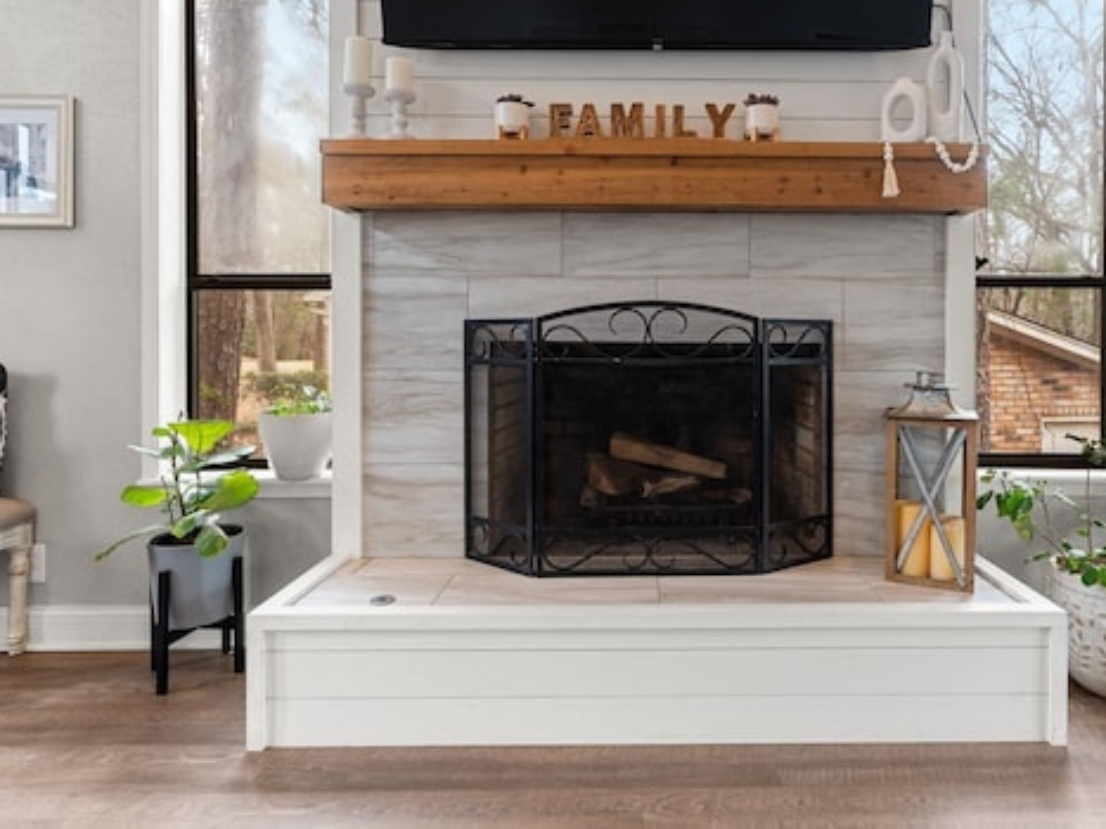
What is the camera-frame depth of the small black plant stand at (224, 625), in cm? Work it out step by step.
Edges: (164, 569), (164, 696)
Physical size across the view ≈ 34.5 cm
Size in pixels = 696 - 569 = 127 px
Focal length ≈ 890 px
Depth = focal length * physical size / size in pixels = 890 * 34.5 / 127 = 241.8 cm
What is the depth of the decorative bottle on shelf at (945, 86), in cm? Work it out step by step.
Edges: (945, 29), (945, 141)
Physical size across the view ≈ 29.6 cm
Size in pixels = 141 - 29 = 112 px
Depth = focal length * physical size / size in pixels = 890 * 29.6 / 112 = 235.2 cm
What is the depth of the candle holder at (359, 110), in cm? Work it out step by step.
Edges: (359, 84), (358, 137)
Physical size across the view ≈ 14.0 cm
Size in pixels = sqrt((359 - 358)^2 + (137 - 84)^2) = 53 px
Depth = focal length * physical size / size in pixels = 890 * 14.0 / 53 = 235.1 cm
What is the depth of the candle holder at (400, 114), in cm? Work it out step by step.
Edges: (399, 90), (404, 137)
Physical size across the view ≈ 12.4 cm
Size in pixels = sqrt((404 - 399)^2 + (137 - 90)^2) = 47 px
Depth = focal length * physical size / size in pixels = 890 * 12.4 / 47 = 234.8 cm
